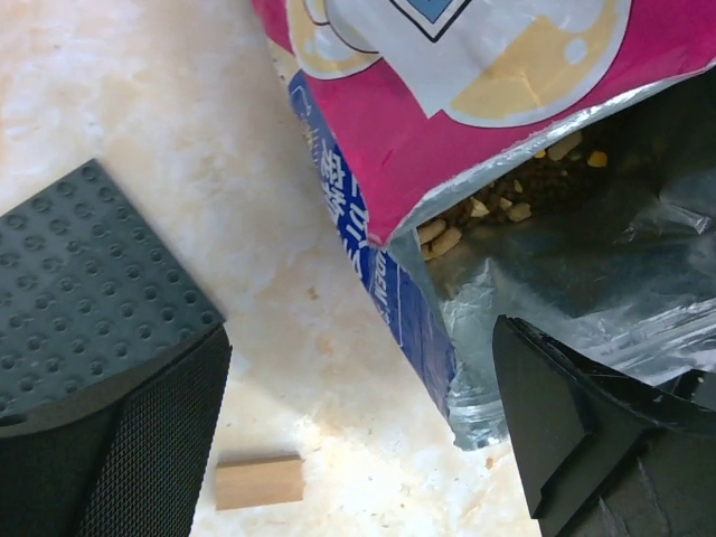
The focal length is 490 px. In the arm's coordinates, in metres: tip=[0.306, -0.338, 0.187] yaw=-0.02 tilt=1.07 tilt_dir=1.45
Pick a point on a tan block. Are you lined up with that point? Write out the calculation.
Tan block: pixel (260, 481)
Where the gripper would land if lowered straight down: (320, 347)
Gap right in the picture ≈ -0.034 m
Gap up in the picture ≈ -0.079 m
Picture right, in the arm's axes = (cos(yaw), sin(yaw)) = (cos(-0.02), sin(-0.02)) = (1.000, -0.020)
Picture up, in the arm's axes = (-sin(yaw), cos(yaw)) = (0.020, 1.000)
Move = gap right × picture right + gap up × picture up = -0.034 × (1.000, -0.020) + (-0.079) × (0.020, 1.000) = (-0.036, -0.078) m
Target = tip + move = (0.306, -0.338) + (-0.036, -0.078) = (0.270, -0.416) m
Length of the move = √((-0.036)² + (-0.078)²) = 0.086 m
Lined up (within 0.02 m)? 0.086 ≥ 0.02, so no
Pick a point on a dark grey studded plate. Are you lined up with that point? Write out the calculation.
Dark grey studded plate: pixel (53, 291)
Where the gripper would land if lowered straight down: (320, 347)
Gap right in the picture ≈ -0.155 m
Gap up in the picture ≈ 0.029 m
Picture right, in the arm's axes = (cos(yaw), sin(yaw)) = (cos(-0.02), sin(-0.02)) = (1.000, -0.020)
Picture up, in the arm's axes = (-sin(yaw), cos(yaw)) = (0.020, 1.000)
Move = gap right × picture right + gap up × picture up = -0.155 × (1.000, -0.020) + 0.029 × (0.020, 1.000) = (-0.154, 0.032) m
Target = tip + move = (0.306, -0.338) + (-0.154, 0.032) = (0.152, -0.306) m
Length of the move = √((-0.154)² + 0.032²) = 0.157 m
Lined up (within 0.02 m)? 0.157 ≥ 0.02, so no
